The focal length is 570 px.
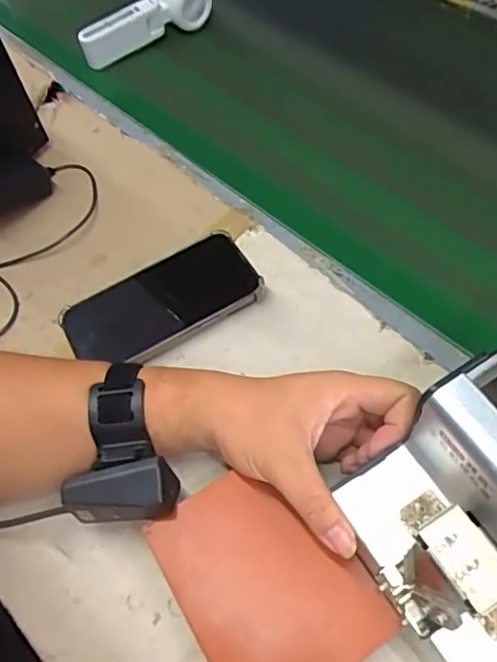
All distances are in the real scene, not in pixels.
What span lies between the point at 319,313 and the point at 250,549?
0.637ft

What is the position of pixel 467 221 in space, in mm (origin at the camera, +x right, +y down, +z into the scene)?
(218, -109, 556)

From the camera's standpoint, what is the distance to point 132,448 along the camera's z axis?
36.8cm

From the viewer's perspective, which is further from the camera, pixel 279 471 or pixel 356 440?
pixel 356 440

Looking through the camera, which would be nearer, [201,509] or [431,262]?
[201,509]

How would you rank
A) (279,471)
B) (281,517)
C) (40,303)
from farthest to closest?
(40,303)
(281,517)
(279,471)

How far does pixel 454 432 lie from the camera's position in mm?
269

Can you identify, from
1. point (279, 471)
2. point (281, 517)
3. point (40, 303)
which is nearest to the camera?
point (279, 471)

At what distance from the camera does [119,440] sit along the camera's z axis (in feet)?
1.21

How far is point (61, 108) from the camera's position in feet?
2.06

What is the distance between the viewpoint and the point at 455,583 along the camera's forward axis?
0.889ft

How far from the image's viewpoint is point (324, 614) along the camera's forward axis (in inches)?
12.96

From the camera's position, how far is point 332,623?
1.072 ft

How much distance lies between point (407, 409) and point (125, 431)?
0.580 ft

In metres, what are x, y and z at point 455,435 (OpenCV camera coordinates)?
(0.099, 0.050, 0.269)

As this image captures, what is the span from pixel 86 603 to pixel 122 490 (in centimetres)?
8.1

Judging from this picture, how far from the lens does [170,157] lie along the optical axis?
57.6 centimetres

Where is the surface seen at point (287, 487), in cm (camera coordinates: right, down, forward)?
(2.2, 8.7, 31.8)

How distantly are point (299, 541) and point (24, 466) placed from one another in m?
0.18

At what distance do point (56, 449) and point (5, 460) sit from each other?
3.2cm

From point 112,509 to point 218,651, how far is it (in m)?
0.10

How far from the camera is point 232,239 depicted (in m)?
0.50

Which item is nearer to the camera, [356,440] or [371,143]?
[356,440]
